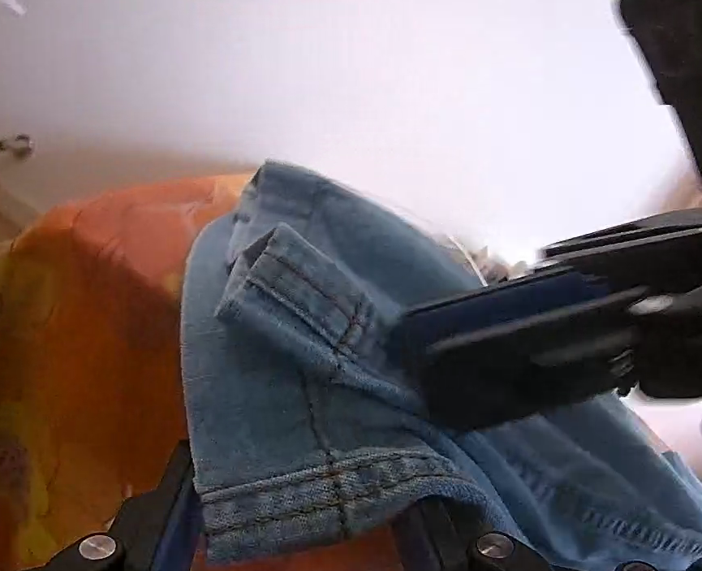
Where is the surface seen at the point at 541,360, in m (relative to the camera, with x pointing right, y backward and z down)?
(0.036, -0.088, 0.013)

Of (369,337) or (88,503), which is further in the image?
(88,503)

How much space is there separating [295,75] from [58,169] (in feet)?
1.453

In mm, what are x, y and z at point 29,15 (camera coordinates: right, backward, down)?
(-567, -672, -513)

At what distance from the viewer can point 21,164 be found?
0.746 metres

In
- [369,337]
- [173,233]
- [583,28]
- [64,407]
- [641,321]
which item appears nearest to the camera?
[641,321]

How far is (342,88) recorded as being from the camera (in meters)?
0.720

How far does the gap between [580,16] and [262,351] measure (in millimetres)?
834

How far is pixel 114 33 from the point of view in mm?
691

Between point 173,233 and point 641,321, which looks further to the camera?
point 173,233

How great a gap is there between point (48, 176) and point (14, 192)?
87 mm

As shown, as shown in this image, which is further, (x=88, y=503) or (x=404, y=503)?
(x=88, y=503)

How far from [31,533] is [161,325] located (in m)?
0.134

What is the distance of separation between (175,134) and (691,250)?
759 mm

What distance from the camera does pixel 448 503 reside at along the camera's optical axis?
0.296ft

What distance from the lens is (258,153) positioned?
29.41 inches

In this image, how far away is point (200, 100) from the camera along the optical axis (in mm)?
725

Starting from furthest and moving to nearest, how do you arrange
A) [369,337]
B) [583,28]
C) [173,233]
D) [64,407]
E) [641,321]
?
[583,28] > [173,233] > [64,407] > [369,337] > [641,321]

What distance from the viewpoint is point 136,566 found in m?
0.065

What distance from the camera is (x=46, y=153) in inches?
29.22

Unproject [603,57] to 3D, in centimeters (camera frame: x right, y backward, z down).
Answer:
(42.7, -69.2, -38.2)

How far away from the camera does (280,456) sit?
0.309 ft

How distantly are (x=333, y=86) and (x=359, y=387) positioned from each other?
693mm
